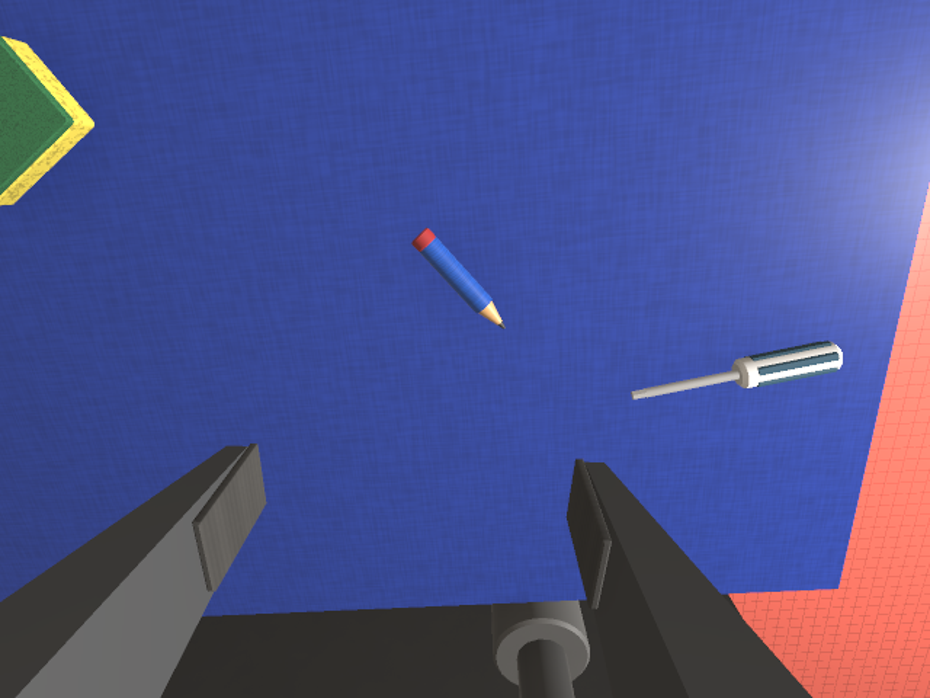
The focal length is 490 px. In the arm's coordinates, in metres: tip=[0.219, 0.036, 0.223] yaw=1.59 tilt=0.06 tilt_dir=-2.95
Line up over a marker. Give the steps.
Marker: pixel (457, 275)
Where the gripper would land: (455, 283)
Error right in the image ≈ 0.001 m
Error up in the image ≈ 0.005 m
Image right, in the arm's axes = (cos(yaw), sin(yaw)) = (cos(1.59), sin(1.59)) = (-0.019, 1.000)
Image up, in the arm's axes = (-sin(yaw), cos(yaw)) = (-1.000, -0.019)
Move = error right · image right + error up · image up = 0.001 · (-0.019, 1.000) + 0.005 · (-1.000, -0.019) = (-0.005, 0.001) m
Goal = tip + move = (0.219, 0.036) + (-0.005, 0.001) = (0.214, 0.037) m
Length of the move = √((-0.005)² + 0.001²) = 0.005 m
Lined up before moving (within 0.02 m)? 0.005 < 0.02, so yes
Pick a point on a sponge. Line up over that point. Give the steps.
Sponge: pixel (32, 119)
Where the gripper would land: (455, 283)
Error right in the image ≈ -0.265 m
Error up in the image ≈ 0.090 m
Image right, in the arm's axes = (cos(yaw), sin(yaw)) = (cos(1.59), sin(1.59)) = (-0.019, 1.000)
Image up, in the arm's axes = (-sin(yaw), cos(yaw)) = (-1.000, -0.019)
Move = error right · image right + error up · image up = -0.265 · (-0.019, 1.000) + 0.090 · (-1.000, -0.019) = (-0.085, -0.267) m
Goal = tip + move = (0.219, 0.036) + (-0.085, -0.267) = (0.134, -0.231) m
Length of the move = √((-0.085)² + (-0.267)²) = 0.280 m
Lined up before moving (within 0.02 m)? 0.280 ≥ 0.02, so no
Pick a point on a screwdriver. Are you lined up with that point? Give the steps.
Screwdriver: pixel (765, 368)
Where the gripper would land: (455, 283)
Error right in the image ≈ 0.223 m
Error up in the image ≈ -0.049 m
Image right, in the arm's axes = (cos(yaw), sin(yaw)) = (cos(1.59), sin(1.59)) = (-0.019, 1.000)
Image up, in the arm's axes = (-sin(yaw), cos(yaw)) = (-1.000, -0.019)
Move = error right · image right + error up · image up = 0.223 · (-0.019, 1.000) + (-0.049) · (-1.000, -0.019) = (0.045, 0.224) m
Goal = tip + move = (0.219, 0.036) + (0.045, 0.224) = (0.264, 0.260) m
Length of the move = √(0.045² + 0.224²) = 0.228 m
Lined up (within 0.02 m)? 0.228 ≥ 0.02, so no
